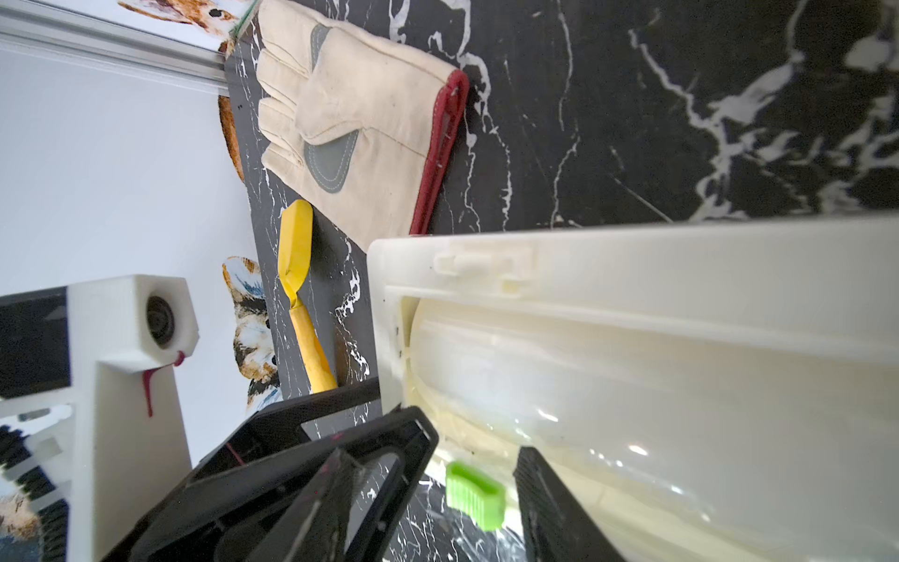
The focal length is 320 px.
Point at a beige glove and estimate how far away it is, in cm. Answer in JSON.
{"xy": [360, 122], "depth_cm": 22.3}
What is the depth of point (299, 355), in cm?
38.9
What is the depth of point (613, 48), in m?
0.124
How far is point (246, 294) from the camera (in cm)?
50.0
